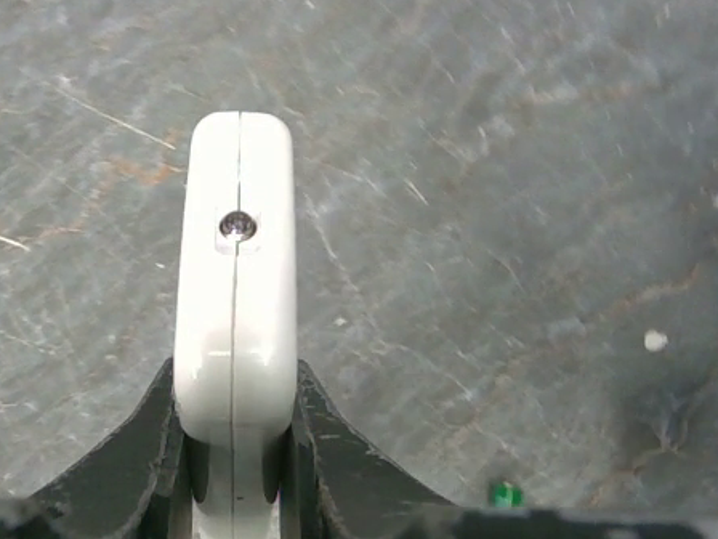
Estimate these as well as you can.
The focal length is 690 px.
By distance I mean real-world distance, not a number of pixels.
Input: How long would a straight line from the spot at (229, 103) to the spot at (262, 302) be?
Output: approximately 24.4 centimetres
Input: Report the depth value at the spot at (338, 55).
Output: approximately 31.3 centimetres
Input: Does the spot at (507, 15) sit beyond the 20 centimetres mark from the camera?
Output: yes
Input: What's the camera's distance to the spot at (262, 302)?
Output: approximately 9.3 centimetres
